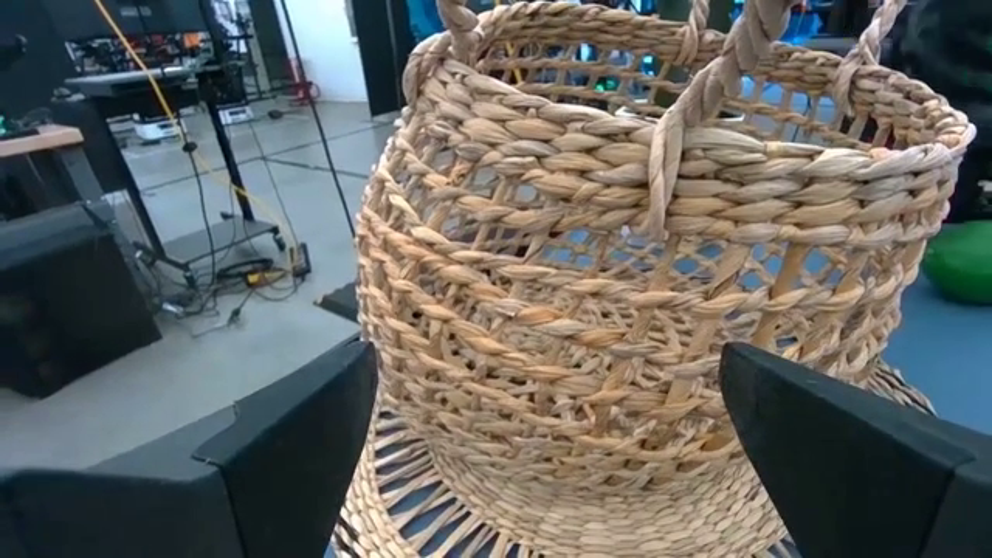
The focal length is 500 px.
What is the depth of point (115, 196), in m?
2.724
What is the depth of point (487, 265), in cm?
20.1
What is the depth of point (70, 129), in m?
2.178
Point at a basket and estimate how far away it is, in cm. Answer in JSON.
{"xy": [597, 239], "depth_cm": 18.2}
